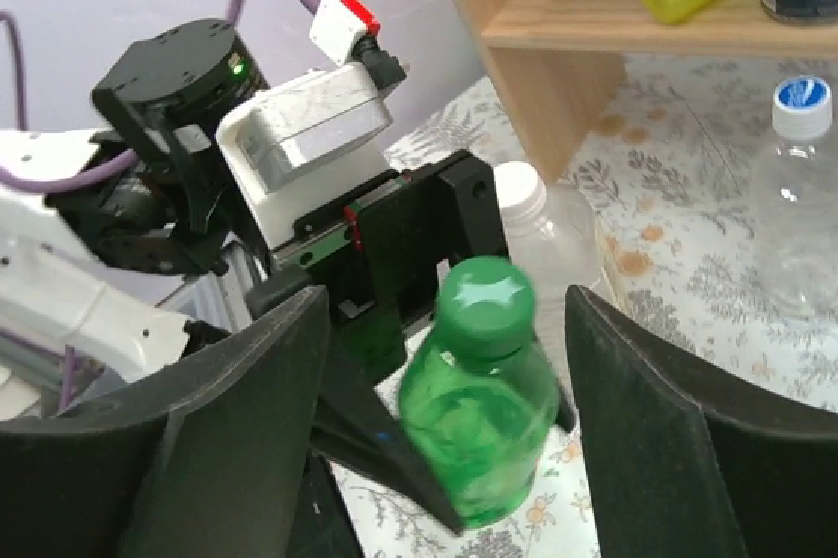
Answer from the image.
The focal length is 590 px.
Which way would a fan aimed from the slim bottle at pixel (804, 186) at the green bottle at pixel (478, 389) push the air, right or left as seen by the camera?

left

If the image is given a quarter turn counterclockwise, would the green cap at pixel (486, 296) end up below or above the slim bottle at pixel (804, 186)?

below

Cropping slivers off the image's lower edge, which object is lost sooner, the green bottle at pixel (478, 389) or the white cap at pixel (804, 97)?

the green bottle

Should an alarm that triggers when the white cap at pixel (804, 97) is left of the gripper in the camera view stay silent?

yes

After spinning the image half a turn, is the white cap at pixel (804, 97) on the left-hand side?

yes

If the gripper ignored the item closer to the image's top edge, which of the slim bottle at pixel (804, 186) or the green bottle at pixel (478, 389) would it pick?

the green bottle

